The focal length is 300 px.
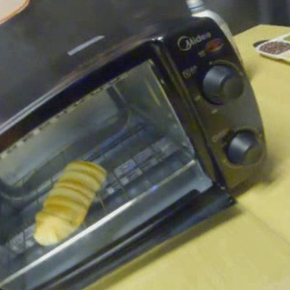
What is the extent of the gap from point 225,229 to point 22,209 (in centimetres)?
27.6

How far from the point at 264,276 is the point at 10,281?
0.838 feet

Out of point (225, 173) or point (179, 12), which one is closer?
point (225, 173)

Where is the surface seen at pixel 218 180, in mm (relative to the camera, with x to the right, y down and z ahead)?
(71, 37, 279)

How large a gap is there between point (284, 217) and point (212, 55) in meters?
0.180

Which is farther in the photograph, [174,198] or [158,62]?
[174,198]

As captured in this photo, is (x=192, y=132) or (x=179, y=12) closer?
(x=192, y=132)

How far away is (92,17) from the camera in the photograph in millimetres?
661

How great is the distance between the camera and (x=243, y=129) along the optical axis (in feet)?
0.846

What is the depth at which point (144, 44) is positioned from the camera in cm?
20.9

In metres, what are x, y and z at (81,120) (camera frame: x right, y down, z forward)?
(-0.101, -0.048, 0.473)

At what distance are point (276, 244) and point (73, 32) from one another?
661 mm

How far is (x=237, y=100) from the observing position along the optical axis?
24.2cm

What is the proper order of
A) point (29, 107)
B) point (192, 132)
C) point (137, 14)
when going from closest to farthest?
point (29, 107) < point (192, 132) < point (137, 14)

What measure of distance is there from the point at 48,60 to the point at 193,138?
1.798ft

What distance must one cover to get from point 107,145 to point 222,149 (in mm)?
217

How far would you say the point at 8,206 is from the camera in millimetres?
396

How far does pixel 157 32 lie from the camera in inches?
8.61

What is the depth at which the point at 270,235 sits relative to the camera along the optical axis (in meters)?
0.244

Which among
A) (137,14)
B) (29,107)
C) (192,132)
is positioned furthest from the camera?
(137,14)

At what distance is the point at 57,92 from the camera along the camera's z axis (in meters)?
0.204

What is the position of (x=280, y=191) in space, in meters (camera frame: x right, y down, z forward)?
(0.141, 0.049, 0.283)

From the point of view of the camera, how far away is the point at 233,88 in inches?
8.54
